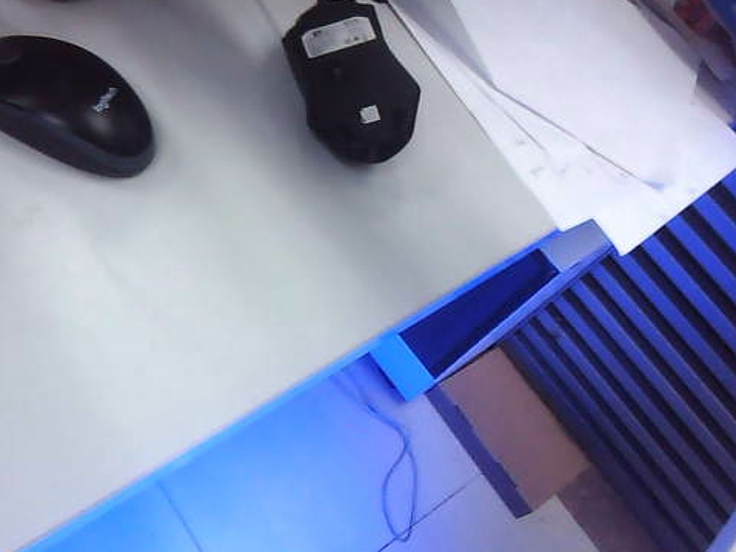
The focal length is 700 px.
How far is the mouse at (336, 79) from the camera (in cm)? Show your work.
Real size ≈ 6.2 cm
Opposite edges: (303, 99), (390, 49)
Size in pixels = √((390 − 303)² + (99 − 49)²) = 100 px
Distance from the camera = focal length × real size ÷ size in pixels = 700 × 6.2 ÷ 100 = 43.4 cm
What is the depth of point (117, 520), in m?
1.052
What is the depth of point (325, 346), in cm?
38.5
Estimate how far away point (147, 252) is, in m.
0.378
